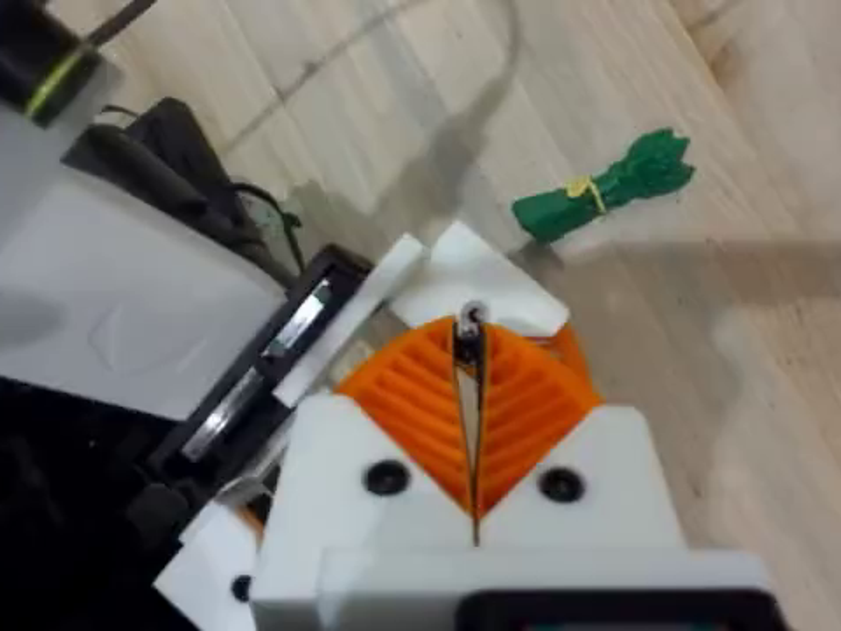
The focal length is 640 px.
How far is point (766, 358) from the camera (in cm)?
35.9
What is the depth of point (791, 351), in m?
0.356
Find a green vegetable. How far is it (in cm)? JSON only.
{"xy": [610, 184], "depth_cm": 35.0}
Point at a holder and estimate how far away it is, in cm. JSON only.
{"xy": [479, 279], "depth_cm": 22.0}
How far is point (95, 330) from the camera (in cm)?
17.0
